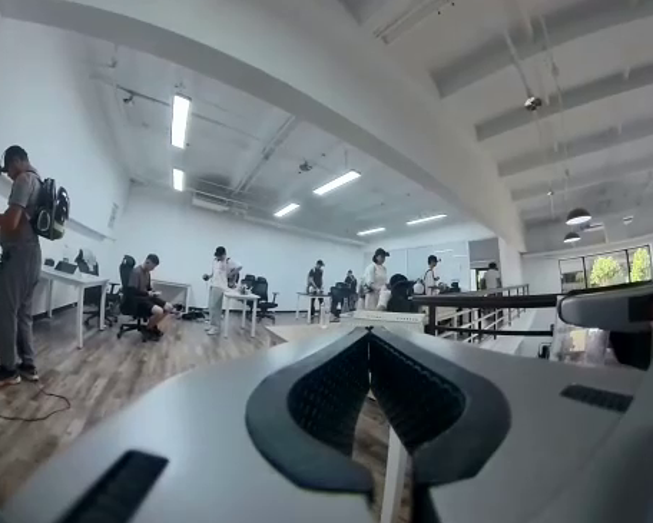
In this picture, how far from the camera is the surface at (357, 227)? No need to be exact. 7.9 m
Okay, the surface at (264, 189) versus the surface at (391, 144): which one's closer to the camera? the surface at (391, 144)
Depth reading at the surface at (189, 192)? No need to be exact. 5.5 m
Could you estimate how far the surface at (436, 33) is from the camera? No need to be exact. 1.3 m
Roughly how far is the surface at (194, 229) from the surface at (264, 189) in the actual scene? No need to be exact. 2.2 m
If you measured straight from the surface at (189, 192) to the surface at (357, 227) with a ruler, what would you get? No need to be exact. 5.5 m
